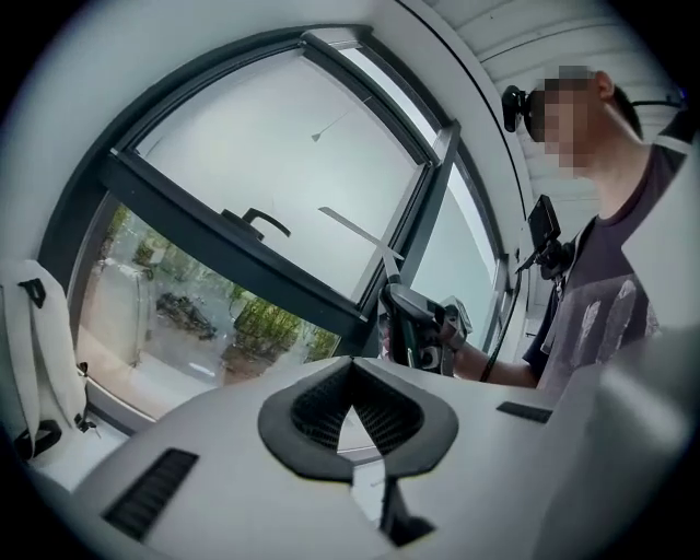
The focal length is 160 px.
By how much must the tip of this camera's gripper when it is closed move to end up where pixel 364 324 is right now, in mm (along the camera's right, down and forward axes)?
(36, 86, 381)

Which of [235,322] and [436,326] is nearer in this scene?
[436,326]

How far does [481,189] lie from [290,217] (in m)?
1.697

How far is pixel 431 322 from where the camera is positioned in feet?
0.754

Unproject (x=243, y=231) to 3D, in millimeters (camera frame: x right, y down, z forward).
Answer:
(-242, -107, 328)

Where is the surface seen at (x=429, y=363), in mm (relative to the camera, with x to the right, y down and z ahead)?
(114, 124, 211)

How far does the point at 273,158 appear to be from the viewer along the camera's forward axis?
38.9 centimetres

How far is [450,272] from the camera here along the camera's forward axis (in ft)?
2.961

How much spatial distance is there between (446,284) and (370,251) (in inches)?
23.31

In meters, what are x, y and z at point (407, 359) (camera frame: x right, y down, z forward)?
(0.085, 0.120, 0.223)

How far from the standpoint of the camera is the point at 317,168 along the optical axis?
0.462 m

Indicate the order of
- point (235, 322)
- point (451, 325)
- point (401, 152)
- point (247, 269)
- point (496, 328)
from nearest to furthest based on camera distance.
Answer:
point (451, 325) → point (247, 269) → point (235, 322) → point (401, 152) → point (496, 328)

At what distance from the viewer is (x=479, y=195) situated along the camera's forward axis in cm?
122.3

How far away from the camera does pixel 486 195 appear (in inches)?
47.19

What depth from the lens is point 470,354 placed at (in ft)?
0.743

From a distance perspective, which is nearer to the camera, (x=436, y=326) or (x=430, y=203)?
(x=436, y=326)

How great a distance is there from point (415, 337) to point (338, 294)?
0.271m

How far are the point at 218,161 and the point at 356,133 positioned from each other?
0.494 meters

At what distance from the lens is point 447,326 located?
22.6 cm

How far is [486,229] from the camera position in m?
1.454

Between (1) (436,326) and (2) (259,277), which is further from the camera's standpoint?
(2) (259,277)

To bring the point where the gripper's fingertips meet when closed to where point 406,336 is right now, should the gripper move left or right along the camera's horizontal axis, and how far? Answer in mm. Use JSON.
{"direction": "right", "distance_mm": 75}

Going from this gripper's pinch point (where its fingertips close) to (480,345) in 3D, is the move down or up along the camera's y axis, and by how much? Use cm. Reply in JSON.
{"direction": "down", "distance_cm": 68.3}

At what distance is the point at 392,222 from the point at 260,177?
473mm

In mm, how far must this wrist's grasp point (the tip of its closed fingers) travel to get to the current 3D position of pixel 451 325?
186

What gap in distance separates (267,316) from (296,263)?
0.595 ft

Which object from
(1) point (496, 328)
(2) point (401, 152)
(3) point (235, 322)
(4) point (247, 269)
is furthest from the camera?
(1) point (496, 328)
